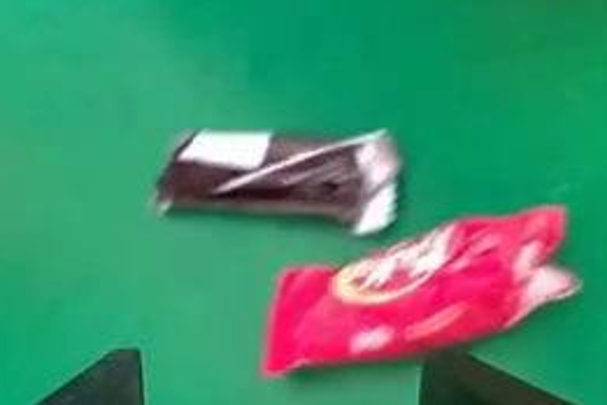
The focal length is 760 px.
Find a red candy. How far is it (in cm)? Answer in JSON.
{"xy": [419, 287], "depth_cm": 19.1}
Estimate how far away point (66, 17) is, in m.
0.328
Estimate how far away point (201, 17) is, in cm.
29.0
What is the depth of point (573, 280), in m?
0.188
